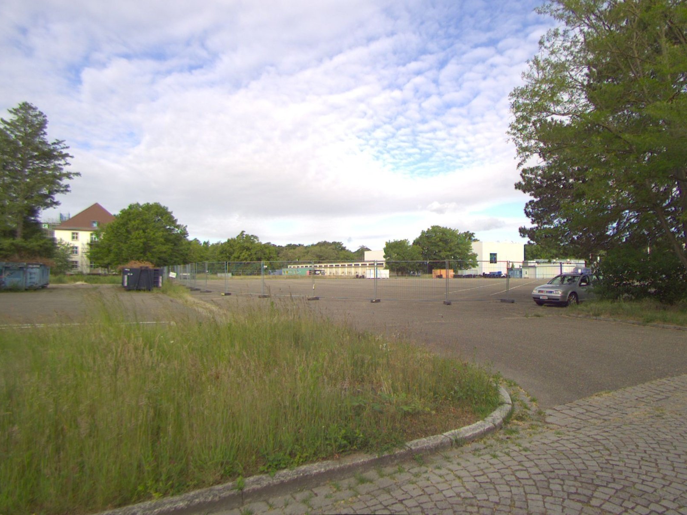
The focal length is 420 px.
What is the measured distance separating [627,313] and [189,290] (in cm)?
2496

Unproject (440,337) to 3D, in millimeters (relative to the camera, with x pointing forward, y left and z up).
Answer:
(9435, -2197, -1746)

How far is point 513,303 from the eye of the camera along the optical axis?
18.5 m

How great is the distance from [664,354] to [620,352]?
827 millimetres

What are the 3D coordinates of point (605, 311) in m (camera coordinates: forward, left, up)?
(13.68, -8.77, -1.74)

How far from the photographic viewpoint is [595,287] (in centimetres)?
1596

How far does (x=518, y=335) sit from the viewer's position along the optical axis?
31.0 feet

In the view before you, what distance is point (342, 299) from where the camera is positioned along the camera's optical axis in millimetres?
20710

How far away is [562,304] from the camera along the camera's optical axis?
16075 millimetres

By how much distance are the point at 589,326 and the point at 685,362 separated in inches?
164

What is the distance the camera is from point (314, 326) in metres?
7.90

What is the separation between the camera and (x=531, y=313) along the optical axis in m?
15.1

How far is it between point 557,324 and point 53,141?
93.0 meters

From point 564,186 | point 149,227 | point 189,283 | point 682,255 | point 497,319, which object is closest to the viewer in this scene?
point 497,319

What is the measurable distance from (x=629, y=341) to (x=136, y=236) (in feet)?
248

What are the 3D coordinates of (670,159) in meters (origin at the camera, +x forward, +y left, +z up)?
(11.32, -9.09, 2.61)

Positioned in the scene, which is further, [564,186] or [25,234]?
[25,234]

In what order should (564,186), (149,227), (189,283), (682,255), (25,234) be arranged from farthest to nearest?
(25,234) → (149,227) → (189,283) → (564,186) → (682,255)

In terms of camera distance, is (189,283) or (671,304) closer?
(671,304)

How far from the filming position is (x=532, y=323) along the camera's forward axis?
1178 cm

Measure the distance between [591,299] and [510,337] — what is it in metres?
8.81

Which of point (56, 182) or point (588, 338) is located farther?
point (56, 182)

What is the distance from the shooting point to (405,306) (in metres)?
17.2
